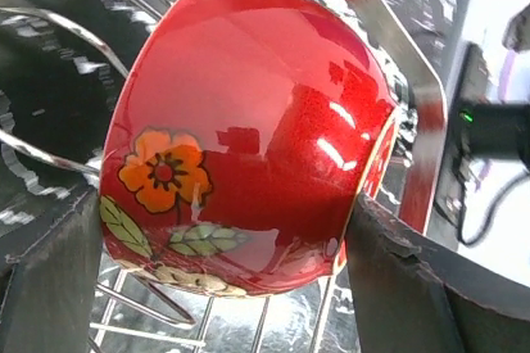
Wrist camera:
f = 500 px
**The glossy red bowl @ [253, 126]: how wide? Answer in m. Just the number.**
0.069

